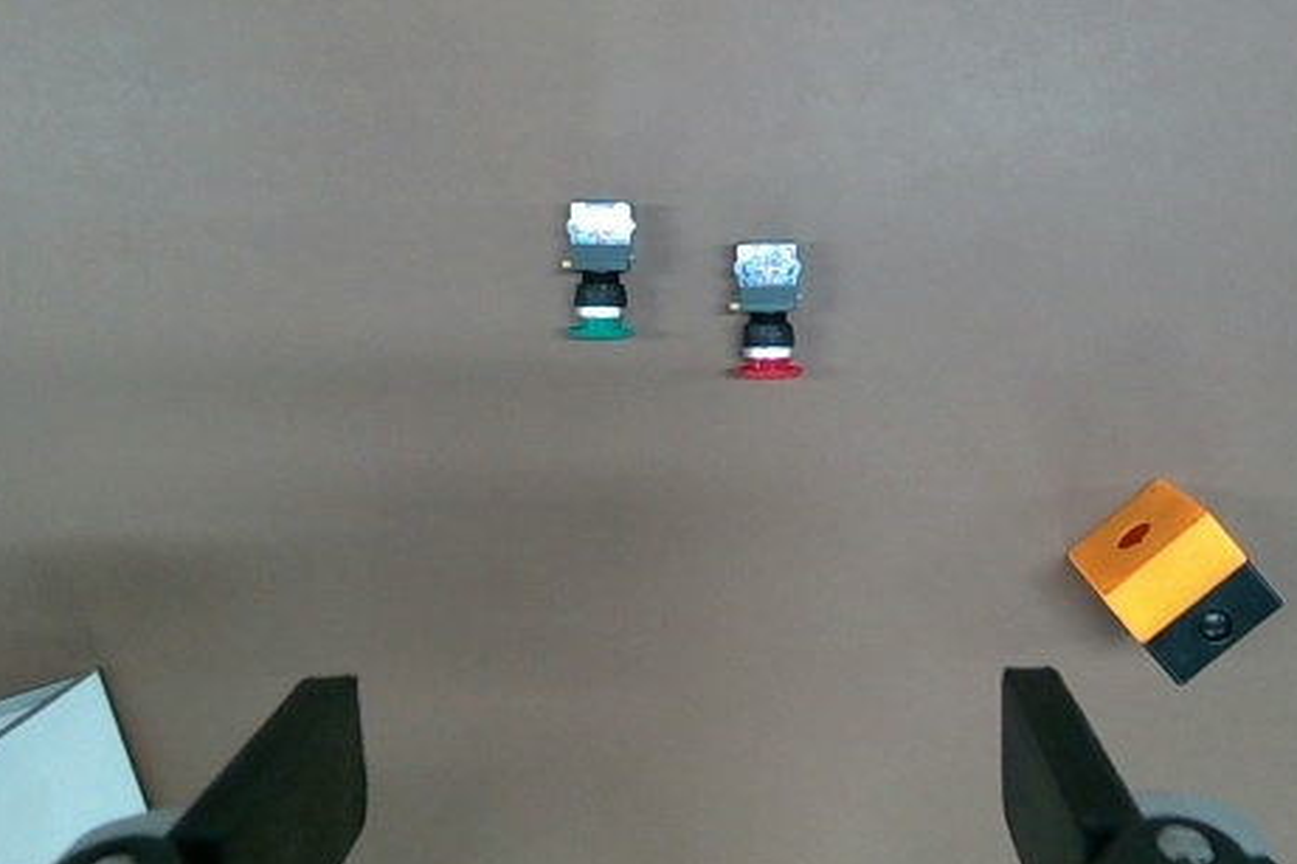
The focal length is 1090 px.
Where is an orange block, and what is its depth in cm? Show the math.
Location: (1163, 550)
Edge pixels: (1105, 599), (1211, 512)
Span in pixels = sqrt((1211 - 1105)**2 + (599 - 512)**2) = 137 px
True span ~ 7.1 cm
Distance = focal length * true span / span in pixels = 1090 * 7.1 / 137 = 56.5 cm
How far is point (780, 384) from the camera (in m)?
0.636
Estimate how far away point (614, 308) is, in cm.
61.0
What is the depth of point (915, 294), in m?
0.628
